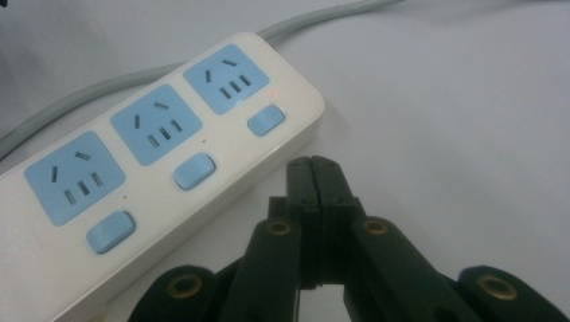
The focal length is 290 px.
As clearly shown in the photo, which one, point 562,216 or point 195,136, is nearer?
point 195,136

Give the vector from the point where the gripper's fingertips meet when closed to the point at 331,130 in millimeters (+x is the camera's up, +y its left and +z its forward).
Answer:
(25, -19, 64)

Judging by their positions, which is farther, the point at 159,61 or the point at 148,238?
the point at 159,61

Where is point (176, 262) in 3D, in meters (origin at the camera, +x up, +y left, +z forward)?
(-0.051, 0.054, 0.146)

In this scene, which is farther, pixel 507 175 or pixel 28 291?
pixel 507 175

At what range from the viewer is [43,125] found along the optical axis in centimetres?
16.7

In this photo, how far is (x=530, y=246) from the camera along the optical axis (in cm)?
15.6

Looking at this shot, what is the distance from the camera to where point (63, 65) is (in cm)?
18.5

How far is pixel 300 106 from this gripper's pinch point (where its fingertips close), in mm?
50

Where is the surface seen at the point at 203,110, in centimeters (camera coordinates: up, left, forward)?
(2.5, 4.0, 14.4)

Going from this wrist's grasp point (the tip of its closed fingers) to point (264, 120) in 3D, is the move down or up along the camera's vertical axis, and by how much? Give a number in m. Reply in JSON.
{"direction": "up", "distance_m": 0.027}

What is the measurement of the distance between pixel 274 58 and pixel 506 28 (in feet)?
0.59

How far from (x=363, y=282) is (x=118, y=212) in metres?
0.10

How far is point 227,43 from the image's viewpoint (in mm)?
162

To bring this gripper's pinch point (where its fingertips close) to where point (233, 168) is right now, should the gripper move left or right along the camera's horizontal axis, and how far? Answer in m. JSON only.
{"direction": "left", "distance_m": 0.032}

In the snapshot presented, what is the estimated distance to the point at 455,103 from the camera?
0.19 metres

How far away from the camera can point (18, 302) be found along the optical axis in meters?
0.11

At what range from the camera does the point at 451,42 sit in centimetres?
20.5

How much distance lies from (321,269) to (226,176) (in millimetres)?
68

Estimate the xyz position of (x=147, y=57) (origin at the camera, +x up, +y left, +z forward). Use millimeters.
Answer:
(68, 90, 190)

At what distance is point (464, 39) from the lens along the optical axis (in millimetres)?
207

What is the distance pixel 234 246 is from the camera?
15.0cm

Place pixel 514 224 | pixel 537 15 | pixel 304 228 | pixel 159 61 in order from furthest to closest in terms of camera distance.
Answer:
pixel 537 15, pixel 159 61, pixel 514 224, pixel 304 228

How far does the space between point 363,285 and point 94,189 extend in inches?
4.72

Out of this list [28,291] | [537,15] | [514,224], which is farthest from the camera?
[537,15]

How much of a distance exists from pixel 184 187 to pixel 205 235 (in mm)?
35

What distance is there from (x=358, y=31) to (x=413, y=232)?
0.14 meters
